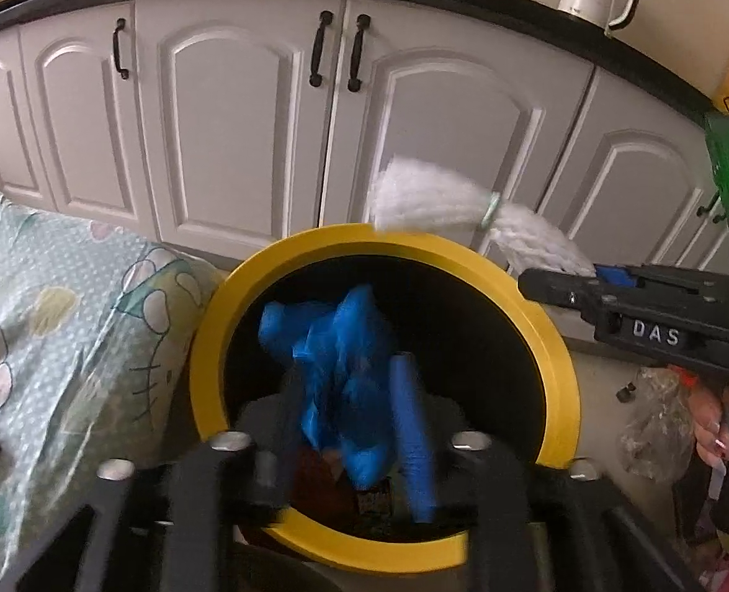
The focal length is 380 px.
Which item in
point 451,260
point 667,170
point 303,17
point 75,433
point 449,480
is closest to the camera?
point 449,480

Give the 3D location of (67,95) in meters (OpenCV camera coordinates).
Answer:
(-0.662, -0.444, 0.570)

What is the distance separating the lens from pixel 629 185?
560 millimetres

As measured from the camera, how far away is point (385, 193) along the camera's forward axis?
20.7 cm

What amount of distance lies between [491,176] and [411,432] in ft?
2.022

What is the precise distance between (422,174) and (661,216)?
687 mm

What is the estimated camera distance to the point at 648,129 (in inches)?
18.75

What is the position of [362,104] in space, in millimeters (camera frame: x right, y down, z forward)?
(-2, -306, 559)

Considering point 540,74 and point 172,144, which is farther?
point 172,144

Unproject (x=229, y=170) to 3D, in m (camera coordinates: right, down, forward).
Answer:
(-0.263, -0.243, 0.685)

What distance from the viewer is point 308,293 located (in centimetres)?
32.3

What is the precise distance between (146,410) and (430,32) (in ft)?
1.873

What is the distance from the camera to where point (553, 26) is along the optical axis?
1.295 ft

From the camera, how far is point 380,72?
0.516 metres

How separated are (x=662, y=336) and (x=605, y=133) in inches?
22.25

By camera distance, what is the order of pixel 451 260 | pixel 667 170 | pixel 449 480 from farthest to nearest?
1. pixel 667 170
2. pixel 451 260
3. pixel 449 480

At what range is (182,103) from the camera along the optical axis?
588 mm

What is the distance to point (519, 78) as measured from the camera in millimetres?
481

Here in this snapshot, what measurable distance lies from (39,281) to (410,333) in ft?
1.066

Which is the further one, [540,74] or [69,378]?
[540,74]

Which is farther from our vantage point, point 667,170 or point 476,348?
point 667,170

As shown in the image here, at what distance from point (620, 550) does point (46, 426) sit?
204mm

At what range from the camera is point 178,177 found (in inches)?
27.95
